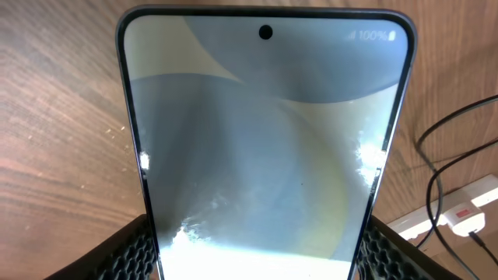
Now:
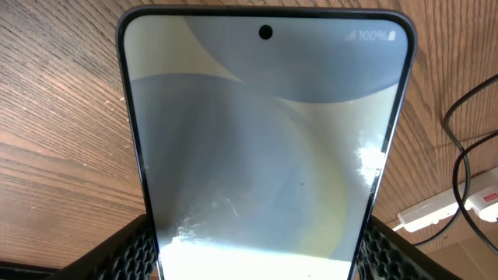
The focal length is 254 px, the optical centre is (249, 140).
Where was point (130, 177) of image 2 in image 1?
[126, 198]
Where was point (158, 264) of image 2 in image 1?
moved
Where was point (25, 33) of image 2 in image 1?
[39, 73]
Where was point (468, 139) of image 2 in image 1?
[440, 161]
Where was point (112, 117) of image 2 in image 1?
[113, 143]
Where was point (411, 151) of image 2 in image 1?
[389, 172]
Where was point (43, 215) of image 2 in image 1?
[36, 234]
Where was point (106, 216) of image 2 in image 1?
[99, 235]
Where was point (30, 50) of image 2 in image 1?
[42, 87]
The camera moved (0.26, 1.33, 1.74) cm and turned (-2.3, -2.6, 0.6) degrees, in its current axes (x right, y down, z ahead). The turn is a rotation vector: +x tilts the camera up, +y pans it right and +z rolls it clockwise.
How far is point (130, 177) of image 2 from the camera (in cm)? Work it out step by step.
Same point in image 1: (126, 198)
Lens distortion: small
Without the rotation = (126, 198) rotated by (2.3, 2.6, -0.6) degrees = (141, 187)
Parallax in x = 141 - 130 = 11 px
Pixels from centre = 141 - 249 = -108 px
Depth = (focal length * move right - pixels from centre * move ahead) / parallax = (254 * 0.26 - (-108) * 1.74) / 11 = (66.04 - (-187.92)) / 11 = 253.96 / 11 = 23.1 cm
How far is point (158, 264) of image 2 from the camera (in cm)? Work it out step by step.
Same point in image 1: it moved, so can't triangulate
Depth by eye: about 9.6 cm
